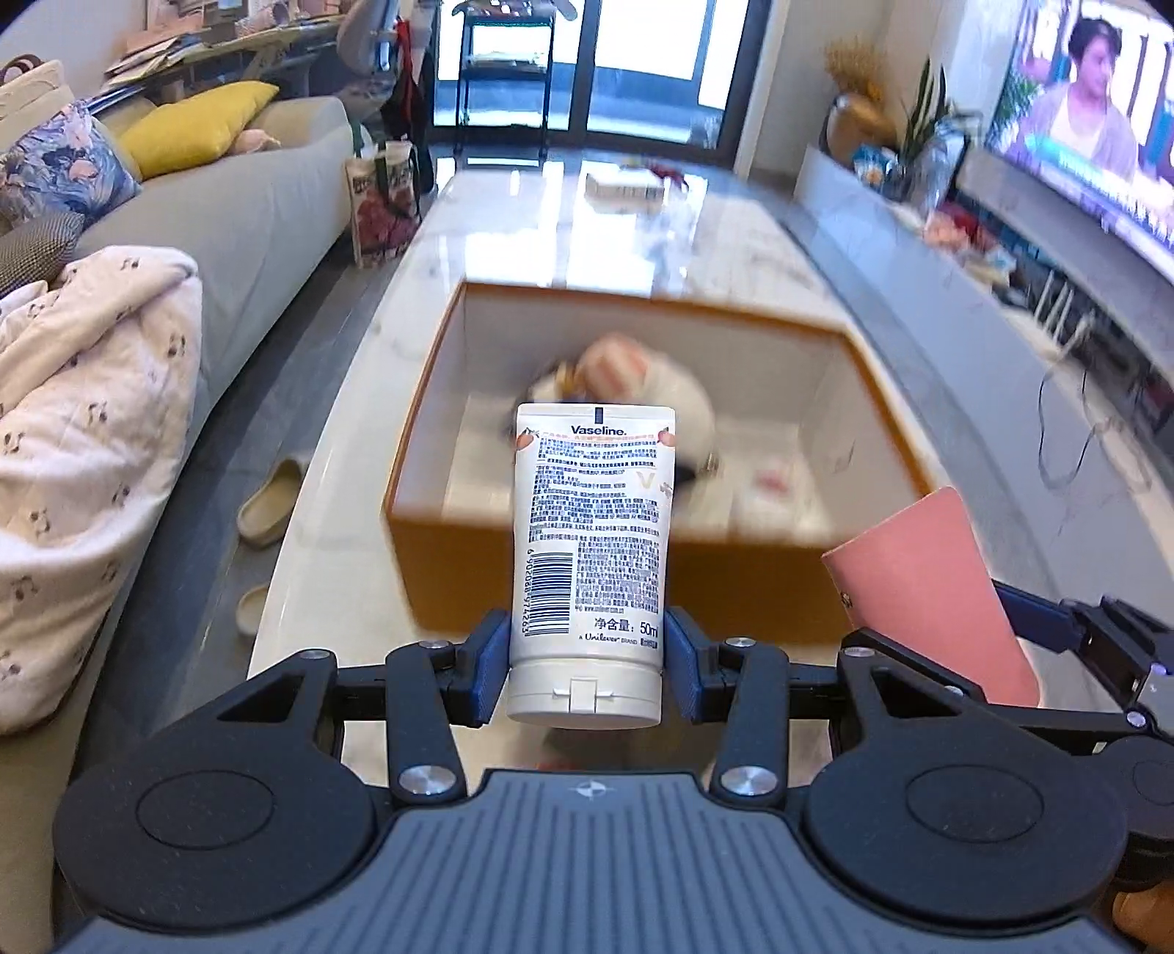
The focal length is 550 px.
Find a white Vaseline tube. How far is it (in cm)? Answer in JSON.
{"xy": [593, 472], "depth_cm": 13.8}
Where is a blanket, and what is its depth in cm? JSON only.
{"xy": [132, 332], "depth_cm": 50.1}
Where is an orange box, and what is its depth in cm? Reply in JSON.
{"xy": [792, 389], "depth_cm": 40.6}
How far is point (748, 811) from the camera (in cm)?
5.4
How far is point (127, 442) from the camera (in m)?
0.486
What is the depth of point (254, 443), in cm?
87.9
